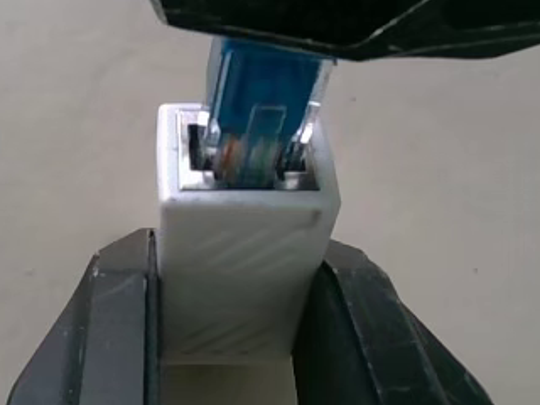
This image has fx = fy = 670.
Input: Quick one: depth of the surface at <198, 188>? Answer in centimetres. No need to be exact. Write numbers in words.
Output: Seven centimetres
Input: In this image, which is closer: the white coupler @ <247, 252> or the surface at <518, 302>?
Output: The white coupler @ <247, 252>
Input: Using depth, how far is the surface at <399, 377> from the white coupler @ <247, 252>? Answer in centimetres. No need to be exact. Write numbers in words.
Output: Two centimetres
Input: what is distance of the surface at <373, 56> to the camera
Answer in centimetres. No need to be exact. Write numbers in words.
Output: Six centimetres
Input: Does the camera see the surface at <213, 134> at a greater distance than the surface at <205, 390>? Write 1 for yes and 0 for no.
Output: 0
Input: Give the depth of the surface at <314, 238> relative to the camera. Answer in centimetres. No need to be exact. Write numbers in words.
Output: Eight centimetres
